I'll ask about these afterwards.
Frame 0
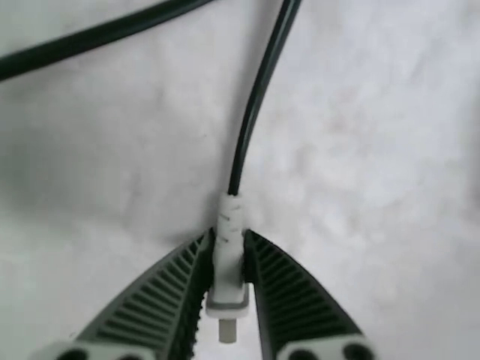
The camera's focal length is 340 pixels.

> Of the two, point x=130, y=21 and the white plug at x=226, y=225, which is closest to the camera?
That's point x=130, y=21.
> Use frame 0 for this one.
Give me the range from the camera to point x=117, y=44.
9.8 cm.
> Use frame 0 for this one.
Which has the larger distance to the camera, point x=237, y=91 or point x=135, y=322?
Point x=237, y=91, by depth.
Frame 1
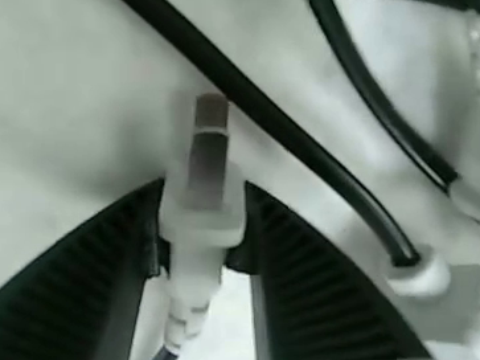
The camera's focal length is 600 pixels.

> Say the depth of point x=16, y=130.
Approximately 13.0 cm.
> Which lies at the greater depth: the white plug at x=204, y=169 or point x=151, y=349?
I'd go with point x=151, y=349.
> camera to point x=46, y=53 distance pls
About 12.3 cm.
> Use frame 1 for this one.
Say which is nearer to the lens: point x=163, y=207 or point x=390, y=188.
It looks like point x=163, y=207 is nearer.
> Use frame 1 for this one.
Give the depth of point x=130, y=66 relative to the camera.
Point x=130, y=66 sits about 12.6 cm away.
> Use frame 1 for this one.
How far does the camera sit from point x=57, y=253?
I'd say 10.7 cm.
